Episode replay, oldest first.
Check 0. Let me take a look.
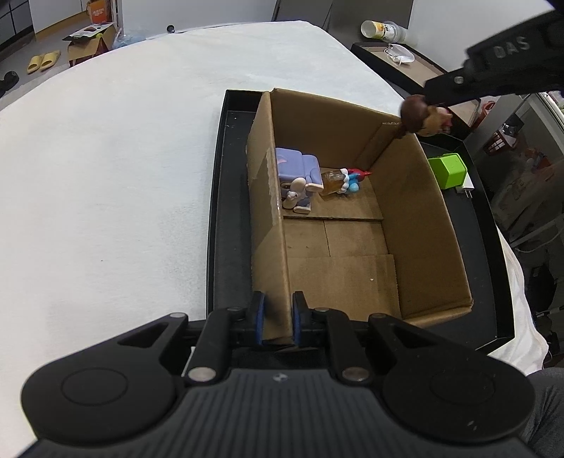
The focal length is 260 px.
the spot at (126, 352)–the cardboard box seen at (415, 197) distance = 0.256 metres.
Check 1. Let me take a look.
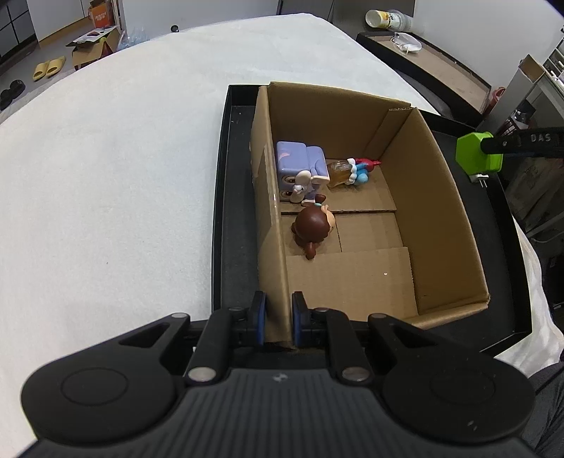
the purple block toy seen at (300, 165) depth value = 0.219 metres.
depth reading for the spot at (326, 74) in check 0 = 0.415 metres.
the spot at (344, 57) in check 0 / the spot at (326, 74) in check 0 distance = 0.114 metres.
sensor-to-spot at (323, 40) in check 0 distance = 0.482 metres.
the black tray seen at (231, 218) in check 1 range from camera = 0.248 metres.
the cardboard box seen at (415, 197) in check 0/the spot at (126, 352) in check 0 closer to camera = The spot at (126, 352) in check 0.
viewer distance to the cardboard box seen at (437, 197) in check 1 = 0.201 metres.
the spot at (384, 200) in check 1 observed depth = 0.270 metres.
